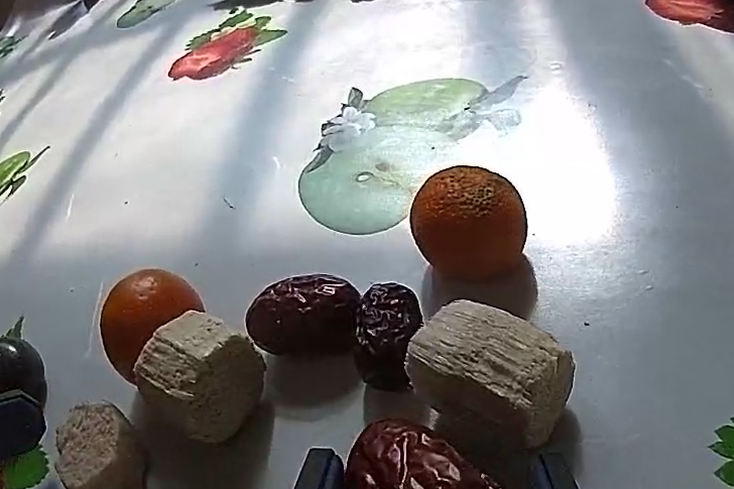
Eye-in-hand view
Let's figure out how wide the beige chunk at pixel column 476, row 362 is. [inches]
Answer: 1.0 inches
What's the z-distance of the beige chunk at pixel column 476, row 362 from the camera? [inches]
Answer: 5.0 inches
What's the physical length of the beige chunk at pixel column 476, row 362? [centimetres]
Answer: 3.6 centimetres
